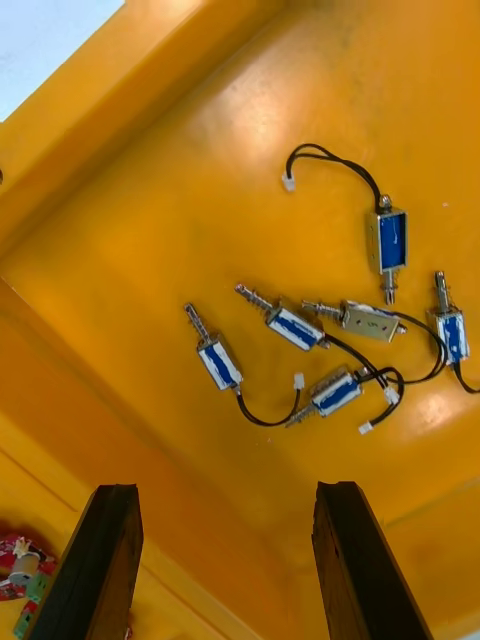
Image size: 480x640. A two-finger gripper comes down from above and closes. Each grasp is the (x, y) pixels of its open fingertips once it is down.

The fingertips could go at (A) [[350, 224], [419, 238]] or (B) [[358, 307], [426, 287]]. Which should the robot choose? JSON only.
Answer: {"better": "A", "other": "slips"}

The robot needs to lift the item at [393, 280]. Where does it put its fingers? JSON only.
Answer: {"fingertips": [[349, 258], [420, 245]]}

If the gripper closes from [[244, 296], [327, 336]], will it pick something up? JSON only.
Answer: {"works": false, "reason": "slips"}

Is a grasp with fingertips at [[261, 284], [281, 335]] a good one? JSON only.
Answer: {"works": false, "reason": "finger_hits_object"}

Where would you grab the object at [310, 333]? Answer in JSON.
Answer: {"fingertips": [[263, 342], [305, 290]]}

